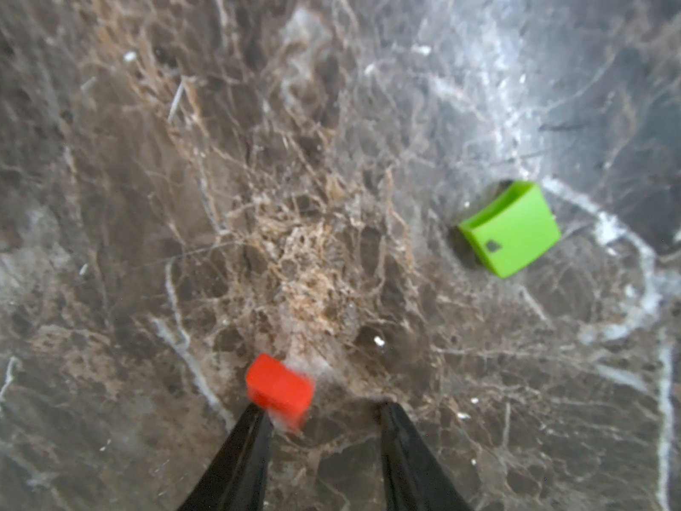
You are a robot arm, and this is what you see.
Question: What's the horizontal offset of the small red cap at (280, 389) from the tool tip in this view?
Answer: About 1.3 cm to the left, I think.

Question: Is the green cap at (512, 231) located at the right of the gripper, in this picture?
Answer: Yes

